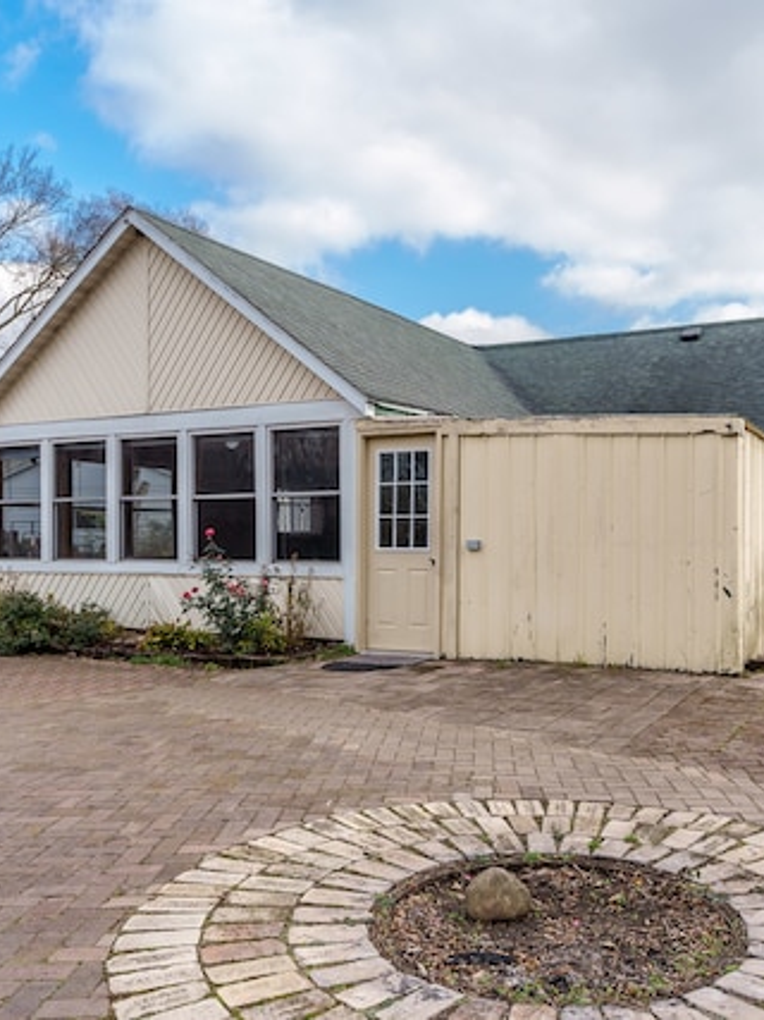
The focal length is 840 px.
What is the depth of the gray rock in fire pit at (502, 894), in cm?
270.9
